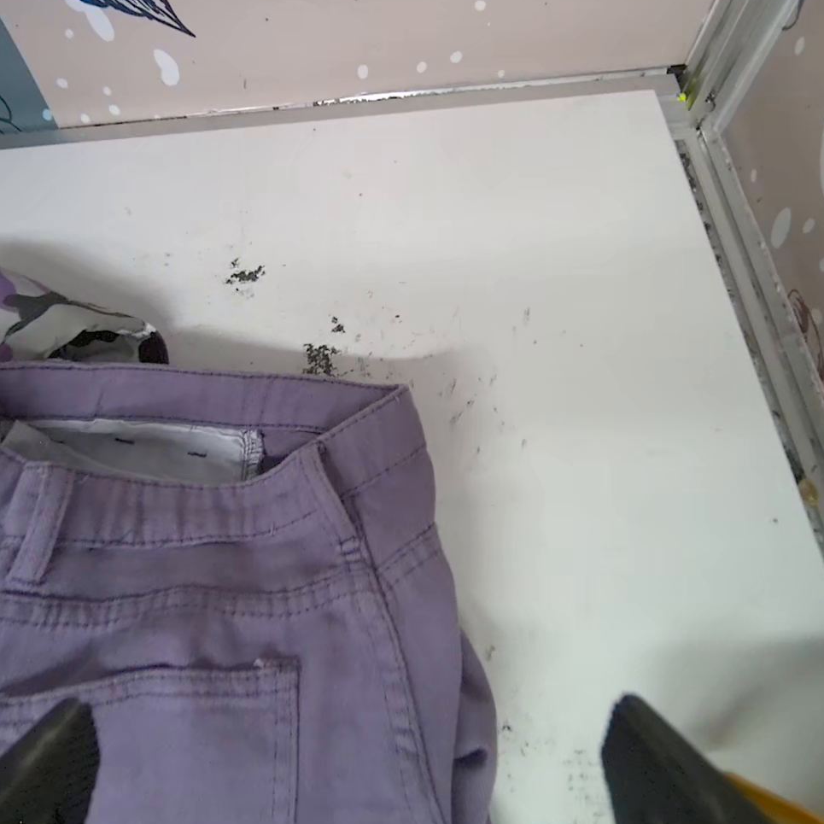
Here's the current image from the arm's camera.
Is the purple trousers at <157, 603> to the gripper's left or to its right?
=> left
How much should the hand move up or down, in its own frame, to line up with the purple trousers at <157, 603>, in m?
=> 0.105 meters down
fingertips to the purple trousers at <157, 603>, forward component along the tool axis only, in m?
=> 0.130 meters
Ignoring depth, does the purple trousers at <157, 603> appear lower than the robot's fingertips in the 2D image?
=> no
